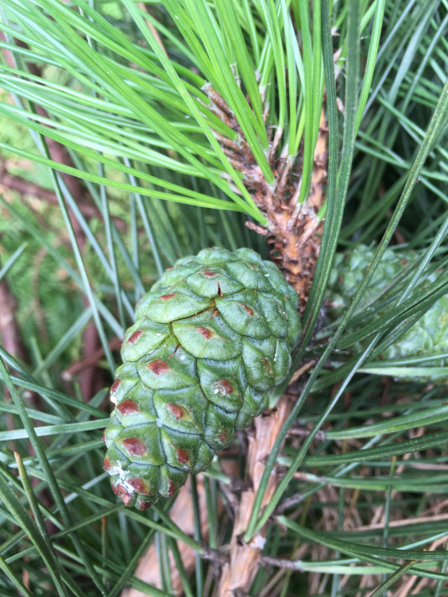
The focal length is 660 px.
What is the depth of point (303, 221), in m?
0.236
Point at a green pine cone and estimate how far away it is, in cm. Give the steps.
Location: (197, 367)
Opposite edges: (123, 501), (259, 256)
Size in pixels = sqrt((259 - 123)**2 + (501 - 256)**2) = 280 px
True size ~ 8.5 cm
Depth = focal length * true size / size in pixels = 660 * 8.5 / 280 = 20.0 cm
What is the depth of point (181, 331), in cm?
19.9
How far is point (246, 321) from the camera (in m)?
0.203
